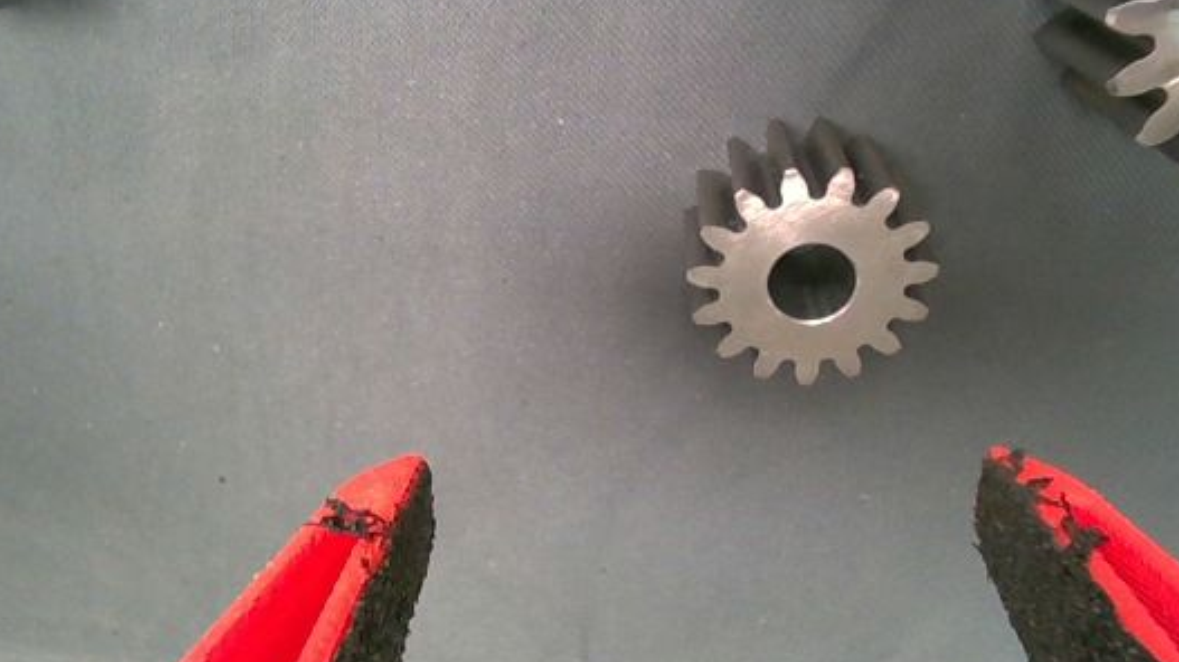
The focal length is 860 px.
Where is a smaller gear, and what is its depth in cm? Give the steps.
Position in the image: (799, 265)
Edge pixels: (805, 138), (817, 377)
Size in the image = sqrt((817 - 805)^2 + (377 - 138)^2) = 239 px
True size: about 4.2 cm
Depth = focal length * true size / size in the image = 860 * 4.2 / 239 = 15.1 cm
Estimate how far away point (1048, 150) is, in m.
0.16
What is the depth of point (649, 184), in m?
0.16
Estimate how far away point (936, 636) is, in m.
0.21
